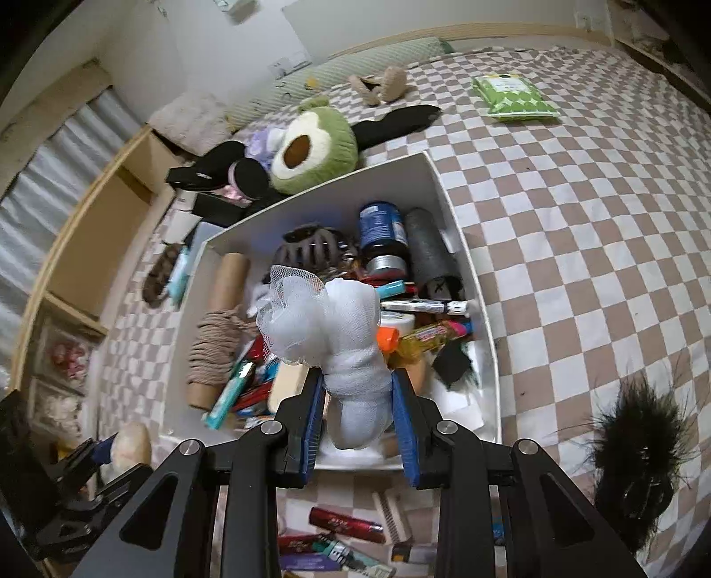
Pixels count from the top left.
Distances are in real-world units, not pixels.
Straight-line distance, the point at (473, 304) to the point at (501, 357): 8.4 cm.
The point at (453, 393) is at a depth of 23.4 cm.
In the real scene, the point at (453, 393) and the point at (457, 228) are separated by 14.7 cm, point to point.
In this image, the depth of the point at (422, 332) is roughly 22.5 cm.
The depth at the point at (457, 228) is 18.2 cm.
The range from the camera to the point at (279, 214) is 30.1 cm.
